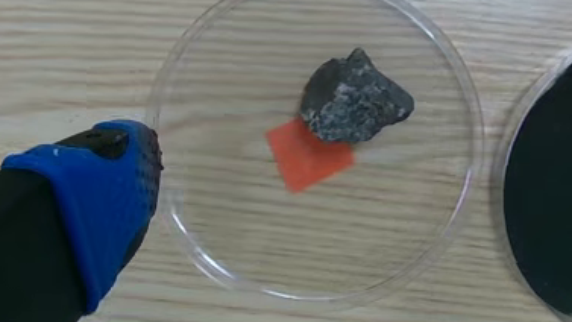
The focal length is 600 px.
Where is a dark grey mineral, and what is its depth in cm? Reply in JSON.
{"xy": [351, 99], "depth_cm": 16.8}
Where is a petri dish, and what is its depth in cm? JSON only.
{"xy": [337, 243], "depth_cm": 17.8}
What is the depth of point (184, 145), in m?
0.176
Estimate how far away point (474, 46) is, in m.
0.176
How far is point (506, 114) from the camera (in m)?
0.177
